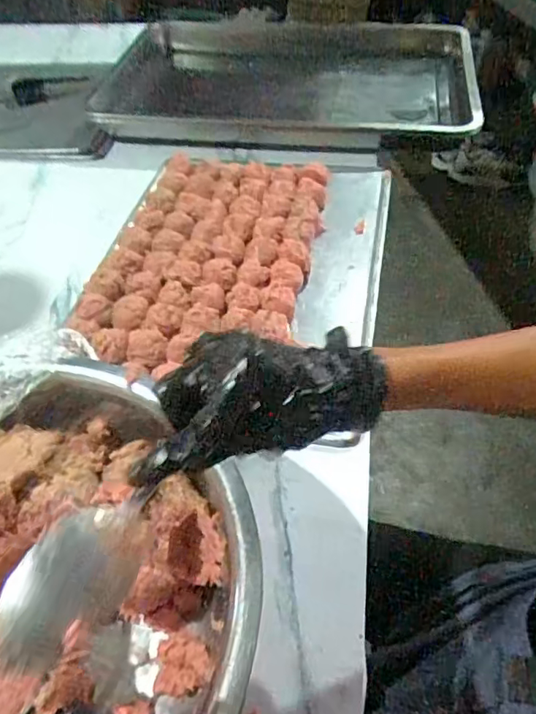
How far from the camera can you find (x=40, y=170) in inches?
32.24

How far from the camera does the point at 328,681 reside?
14.65 inches

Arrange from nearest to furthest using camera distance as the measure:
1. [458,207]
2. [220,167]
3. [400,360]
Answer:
[400,360] → [220,167] → [458,207]

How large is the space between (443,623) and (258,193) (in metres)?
0.516

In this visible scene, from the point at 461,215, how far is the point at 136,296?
1.001 m

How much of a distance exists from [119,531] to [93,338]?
359 millimetres

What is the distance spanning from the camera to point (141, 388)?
1.335 ft

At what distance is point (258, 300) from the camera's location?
1.895ft

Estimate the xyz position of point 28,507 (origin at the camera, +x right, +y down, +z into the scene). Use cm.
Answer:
(-15.8, 9.9, 36.6)

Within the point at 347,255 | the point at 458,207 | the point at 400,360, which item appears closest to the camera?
the point at 400,360

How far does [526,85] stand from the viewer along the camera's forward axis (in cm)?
155.9

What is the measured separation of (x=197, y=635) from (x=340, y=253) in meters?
0.445

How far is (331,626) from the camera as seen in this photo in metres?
0.395

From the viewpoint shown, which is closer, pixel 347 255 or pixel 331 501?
pixel 331 501

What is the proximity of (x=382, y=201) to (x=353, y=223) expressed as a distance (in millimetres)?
55

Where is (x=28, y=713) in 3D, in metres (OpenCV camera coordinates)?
(-0.094, 0.139, 0.217)

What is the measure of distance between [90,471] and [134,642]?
12.4cm

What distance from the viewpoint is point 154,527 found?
14.24 inches

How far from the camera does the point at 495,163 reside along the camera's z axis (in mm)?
1864

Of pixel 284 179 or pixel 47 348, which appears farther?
pixel 284 179

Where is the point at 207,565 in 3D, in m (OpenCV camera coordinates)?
(-0.041, 0.141, 0.376)

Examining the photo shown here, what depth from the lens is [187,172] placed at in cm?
76.0

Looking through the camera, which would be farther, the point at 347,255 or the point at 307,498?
the point at 347,255
